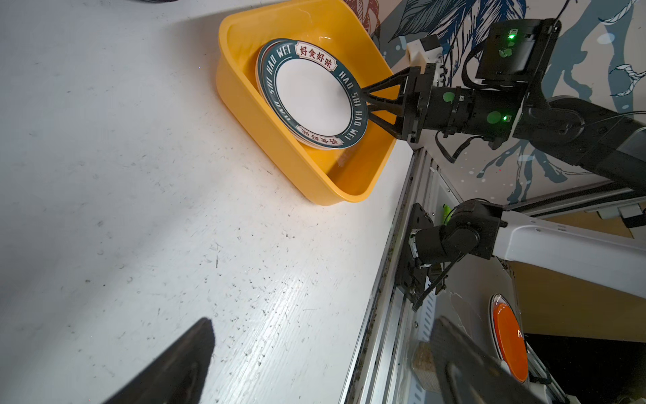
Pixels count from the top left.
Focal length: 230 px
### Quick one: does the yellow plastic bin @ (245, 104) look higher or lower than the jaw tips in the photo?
Higher.

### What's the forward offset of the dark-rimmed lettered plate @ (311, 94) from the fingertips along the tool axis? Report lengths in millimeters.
Roughly 345 millimeters.

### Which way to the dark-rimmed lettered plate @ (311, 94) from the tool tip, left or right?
Left.

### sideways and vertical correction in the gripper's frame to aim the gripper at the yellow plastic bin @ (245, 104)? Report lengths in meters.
Left by 0.082 meters / up by 0.060 meters.

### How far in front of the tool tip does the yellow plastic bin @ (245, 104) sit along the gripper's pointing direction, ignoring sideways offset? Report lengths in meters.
Roughly 0.208 meters.

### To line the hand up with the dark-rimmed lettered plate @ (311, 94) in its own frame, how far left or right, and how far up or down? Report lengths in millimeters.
Left by 11 millimeters / up by 61 millimeters.

